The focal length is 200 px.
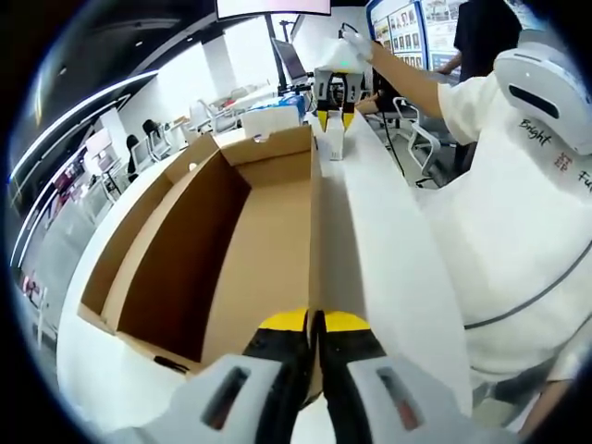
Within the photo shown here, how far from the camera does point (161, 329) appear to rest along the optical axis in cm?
12.3

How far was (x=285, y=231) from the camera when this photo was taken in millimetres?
242

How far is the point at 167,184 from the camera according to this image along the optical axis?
0.308 meters

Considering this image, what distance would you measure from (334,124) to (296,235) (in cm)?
21.1

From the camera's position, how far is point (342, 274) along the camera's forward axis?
191 mm

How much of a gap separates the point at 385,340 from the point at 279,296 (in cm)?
10.9

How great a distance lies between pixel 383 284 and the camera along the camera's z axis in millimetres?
174

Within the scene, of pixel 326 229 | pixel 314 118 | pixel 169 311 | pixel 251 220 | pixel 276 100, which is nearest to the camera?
pixel 169 311

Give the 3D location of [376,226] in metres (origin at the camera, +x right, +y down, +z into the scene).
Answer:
(0.079, 0.002, 0.226)

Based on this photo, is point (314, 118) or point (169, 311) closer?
point (169, 311)

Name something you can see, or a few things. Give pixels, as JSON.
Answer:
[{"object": "white shirt", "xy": [517, 213]}]

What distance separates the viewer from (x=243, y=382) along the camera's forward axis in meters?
0.044

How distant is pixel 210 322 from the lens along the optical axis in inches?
6.61

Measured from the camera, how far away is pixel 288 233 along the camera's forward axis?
0.238 metres

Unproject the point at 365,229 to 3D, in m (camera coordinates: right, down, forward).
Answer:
(0.065, 0.007, 0.225)

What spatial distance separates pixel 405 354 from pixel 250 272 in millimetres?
180

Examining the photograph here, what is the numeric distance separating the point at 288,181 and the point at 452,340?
1.030 ft

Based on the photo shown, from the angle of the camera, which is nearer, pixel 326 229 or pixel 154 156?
pixel 326 229
